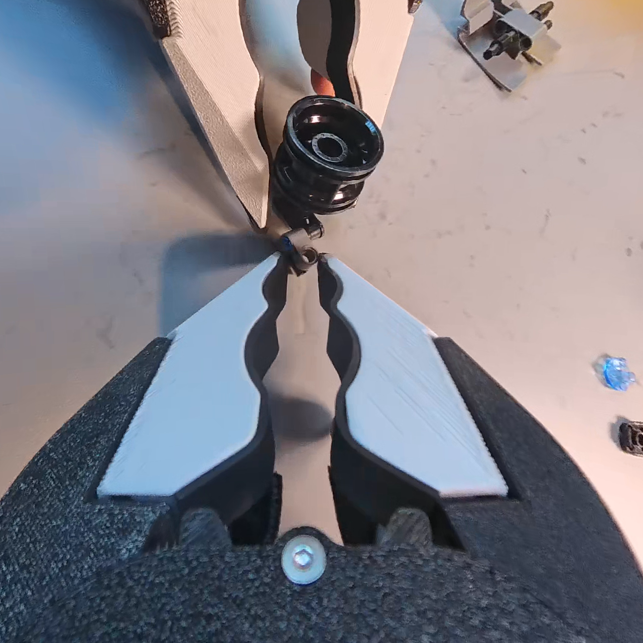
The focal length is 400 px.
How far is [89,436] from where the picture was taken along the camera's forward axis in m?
0.07

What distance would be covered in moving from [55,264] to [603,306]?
0.24m

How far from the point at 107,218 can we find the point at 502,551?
0.15 m

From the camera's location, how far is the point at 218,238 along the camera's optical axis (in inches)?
5.95

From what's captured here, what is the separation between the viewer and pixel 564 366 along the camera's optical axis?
19.4cm

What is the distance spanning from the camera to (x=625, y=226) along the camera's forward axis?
0.22m

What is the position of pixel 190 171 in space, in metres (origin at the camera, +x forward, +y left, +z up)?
(0.151, 0.051, 0.059)

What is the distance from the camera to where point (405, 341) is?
0.312 feet

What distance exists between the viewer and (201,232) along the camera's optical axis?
149 millimetres

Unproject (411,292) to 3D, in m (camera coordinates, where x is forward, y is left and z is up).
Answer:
(0.174, -0.038, 0.014)

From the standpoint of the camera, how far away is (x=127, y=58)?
0.15m

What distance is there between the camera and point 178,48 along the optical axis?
0.332ft

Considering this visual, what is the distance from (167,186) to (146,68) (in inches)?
1.98

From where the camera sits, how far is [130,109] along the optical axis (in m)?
0.15

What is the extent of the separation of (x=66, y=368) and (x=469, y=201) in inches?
7.11

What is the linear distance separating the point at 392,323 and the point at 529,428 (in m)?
0.04

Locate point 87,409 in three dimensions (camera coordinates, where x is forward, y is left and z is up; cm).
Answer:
(7.6, 4.5, -1.6)
